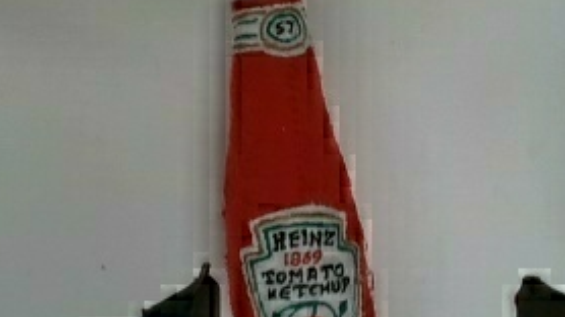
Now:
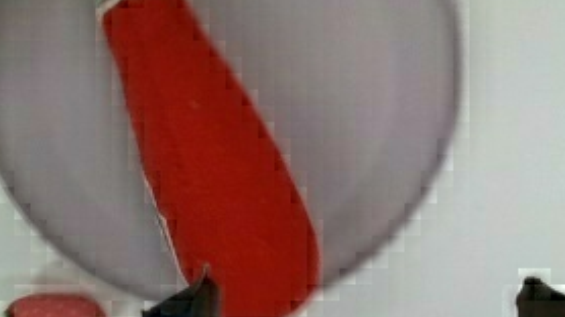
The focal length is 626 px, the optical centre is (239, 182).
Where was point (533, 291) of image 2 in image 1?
on the gripper
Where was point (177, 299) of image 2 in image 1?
on the gripper
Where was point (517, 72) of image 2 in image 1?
out of view
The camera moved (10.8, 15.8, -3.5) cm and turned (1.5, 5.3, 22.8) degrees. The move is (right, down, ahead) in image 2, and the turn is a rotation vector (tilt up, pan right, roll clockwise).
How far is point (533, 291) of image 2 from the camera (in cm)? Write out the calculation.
Same point in image 1: it moves with the camera, so can't triangulate
Depth by eye ≈ 15.8 cm
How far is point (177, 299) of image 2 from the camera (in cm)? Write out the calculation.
Same point in image 1: it moves with the camera, so can't triangulate
Depth by eye ≈ 13.8 cm
